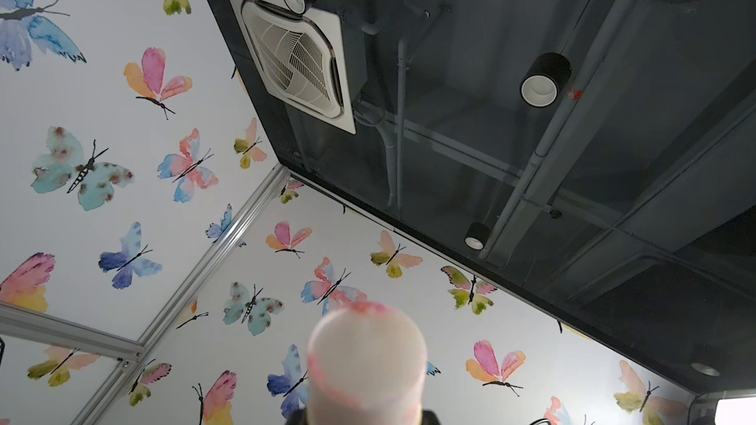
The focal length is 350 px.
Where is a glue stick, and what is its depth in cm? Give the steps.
Pixel: (373, 325)
Opposite edges: (306, 416), (421, 419)
Span in pixels = √((421 − 306)² + (419 − 416)²) = 115 px
Physical span ≈ 2.1 cm
Distance from the camera = focal length × physical span ÷ span in pixels = 350 × 2.1 ÷ 115 = 6.4 cm
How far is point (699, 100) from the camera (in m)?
1.834
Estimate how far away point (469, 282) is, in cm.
78.3
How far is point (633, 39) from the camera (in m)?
1.334
